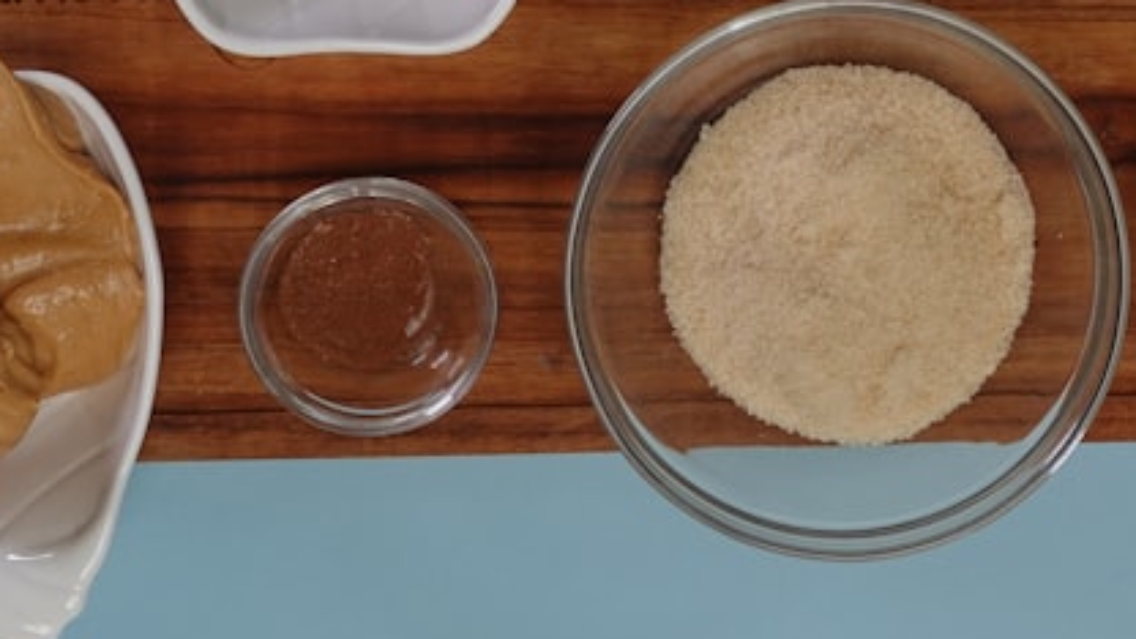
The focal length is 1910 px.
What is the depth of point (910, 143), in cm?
48.1
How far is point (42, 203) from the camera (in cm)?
47.4
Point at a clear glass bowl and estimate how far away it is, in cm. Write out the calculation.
Location: (820, 473)
Opposite edges: (574, 331), (1126, 260)
Size in pixels = sqrt((1126 - 574)^2 + (331 - 260)^2) = 557 px
Actual size ≈ 14.3 cm
Depth = focal length * actual size / size in pixels = 1910 * 14.3 / 557 = 49.0 cm
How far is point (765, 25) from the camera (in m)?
0.483
